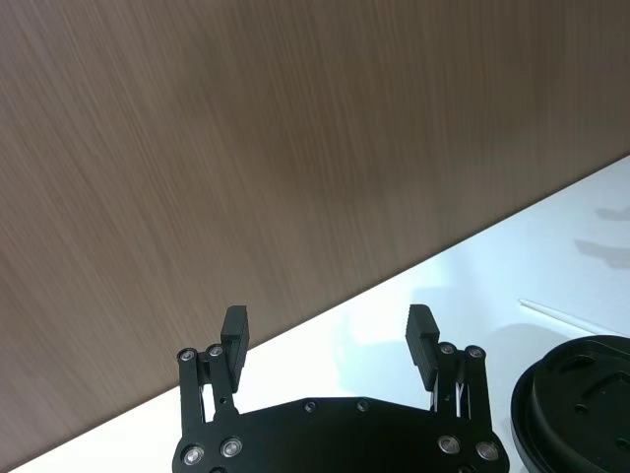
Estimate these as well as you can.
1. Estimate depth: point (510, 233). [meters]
0.483
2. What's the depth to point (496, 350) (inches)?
12.9
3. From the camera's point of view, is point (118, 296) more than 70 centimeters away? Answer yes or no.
no
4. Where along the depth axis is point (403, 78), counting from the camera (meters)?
0.400
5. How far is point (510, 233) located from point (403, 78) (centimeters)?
23.7
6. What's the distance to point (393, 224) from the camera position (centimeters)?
45.0
